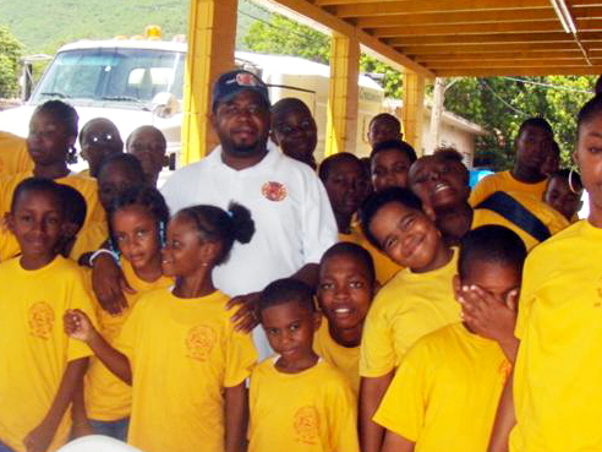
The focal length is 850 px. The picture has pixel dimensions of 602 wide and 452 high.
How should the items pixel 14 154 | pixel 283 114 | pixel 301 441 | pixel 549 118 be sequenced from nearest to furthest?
pixel 301 441
pixel 14 154
pixel 283 114
pixel 549 118

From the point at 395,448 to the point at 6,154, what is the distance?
236cm

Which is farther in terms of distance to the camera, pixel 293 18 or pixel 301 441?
pixel 293 18

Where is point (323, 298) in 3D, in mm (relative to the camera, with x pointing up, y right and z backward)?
(-249, 78, -2923)

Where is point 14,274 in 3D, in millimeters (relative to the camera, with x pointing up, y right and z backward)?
(-170, -995, -2919)

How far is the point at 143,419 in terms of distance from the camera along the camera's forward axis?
2.78 metres

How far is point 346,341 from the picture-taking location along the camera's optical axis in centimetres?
299

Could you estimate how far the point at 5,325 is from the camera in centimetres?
286

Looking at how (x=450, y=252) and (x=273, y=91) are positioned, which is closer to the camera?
(x=450, y=252)

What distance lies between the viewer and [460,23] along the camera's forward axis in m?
9.68

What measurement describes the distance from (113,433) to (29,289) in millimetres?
600

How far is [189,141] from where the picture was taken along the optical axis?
6.47 m

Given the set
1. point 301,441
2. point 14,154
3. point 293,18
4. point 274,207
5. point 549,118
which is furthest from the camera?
point 549,118

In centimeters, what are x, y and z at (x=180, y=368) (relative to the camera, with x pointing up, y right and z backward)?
(-46, -39, -275)

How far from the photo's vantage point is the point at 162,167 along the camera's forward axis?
15.4 ft

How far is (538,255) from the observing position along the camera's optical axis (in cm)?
212

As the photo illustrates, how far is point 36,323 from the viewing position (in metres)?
2.86

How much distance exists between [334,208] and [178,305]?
1.34 metres

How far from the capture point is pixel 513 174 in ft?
15.3

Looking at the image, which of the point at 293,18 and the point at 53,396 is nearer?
the point at 53,396

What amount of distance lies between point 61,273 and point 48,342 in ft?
0.78

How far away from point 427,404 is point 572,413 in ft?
1.76

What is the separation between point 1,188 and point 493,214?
2081 millimetres
